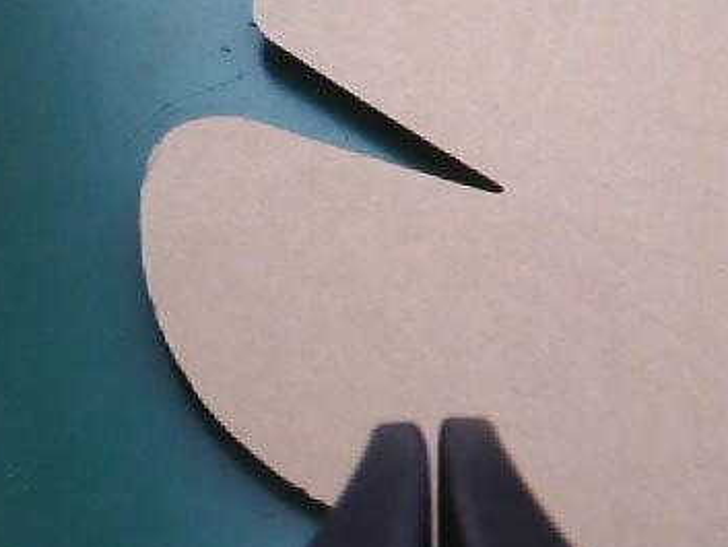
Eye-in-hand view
- What distance separates the flat lid at pixel (704,300) from the camera?
- ~24.1 cm
- which is deeper pixel (487,539) or pixel (584,203)
- pixel (584,203)
- Is pixel (234,69) nearer to the point the photo was taken from than pixel (213,287)?
- no
- the depth at pixel (376,226)?
- ~24.9 cm
- From this vantage point, how far off is pixel (652,409)?
- ~22.8 cm
- Pixel (537,510) is how far from the camera?
- ~9.5 cm
- Let me check the distance from pixel (537,510) to pixel (234,69).
- ~20.6 cm
